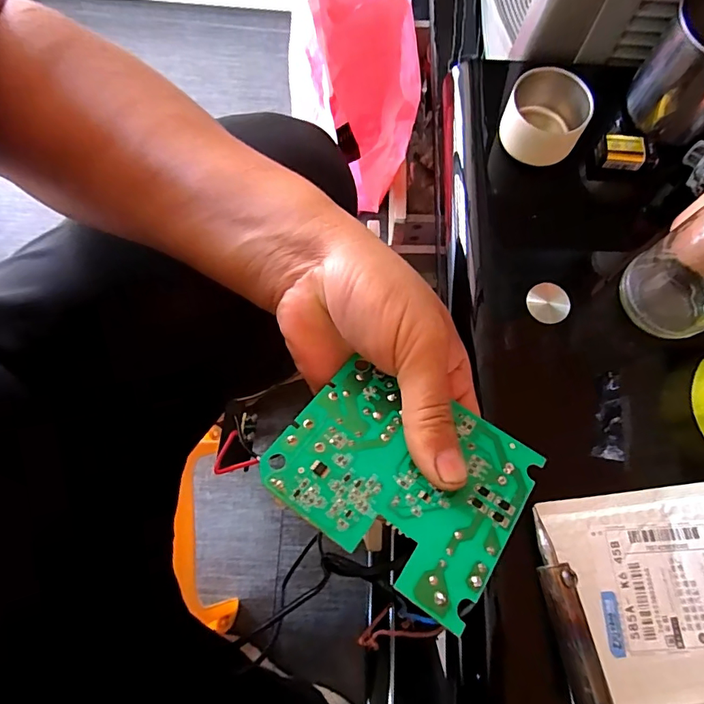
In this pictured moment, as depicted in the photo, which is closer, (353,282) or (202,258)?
(353,282)

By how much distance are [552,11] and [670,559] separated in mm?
445

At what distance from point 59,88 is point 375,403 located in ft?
0.722

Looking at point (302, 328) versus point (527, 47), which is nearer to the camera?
point (302, 328)

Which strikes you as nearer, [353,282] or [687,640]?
[353,282]

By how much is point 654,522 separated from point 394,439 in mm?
224

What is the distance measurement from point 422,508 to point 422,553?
0.017m

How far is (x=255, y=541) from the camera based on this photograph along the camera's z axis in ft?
2.247

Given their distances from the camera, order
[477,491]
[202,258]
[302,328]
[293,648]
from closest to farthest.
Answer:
[477,491] → [302,328] → [202,258] → [293,648]

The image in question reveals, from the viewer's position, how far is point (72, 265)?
1.089 ft

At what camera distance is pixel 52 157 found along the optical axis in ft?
0.834

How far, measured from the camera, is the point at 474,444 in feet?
0.657

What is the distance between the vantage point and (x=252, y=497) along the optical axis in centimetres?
70.4

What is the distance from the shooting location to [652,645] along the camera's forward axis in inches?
10.40

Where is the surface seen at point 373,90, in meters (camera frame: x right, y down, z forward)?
(0.030, -0.347, 0.606)

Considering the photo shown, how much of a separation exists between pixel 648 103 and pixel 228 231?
38.6 cm

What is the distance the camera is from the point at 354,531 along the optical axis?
179 millimetres

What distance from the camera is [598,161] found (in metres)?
0.382

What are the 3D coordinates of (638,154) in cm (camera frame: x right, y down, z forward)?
(24.3, -16.7, 36.8)

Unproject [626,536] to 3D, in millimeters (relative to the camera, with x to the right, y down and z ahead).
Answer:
(184, 123, 289)

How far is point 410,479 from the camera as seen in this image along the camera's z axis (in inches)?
7.54

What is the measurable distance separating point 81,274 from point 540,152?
366 mm

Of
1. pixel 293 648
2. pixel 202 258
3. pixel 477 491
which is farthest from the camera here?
pixel 293 648
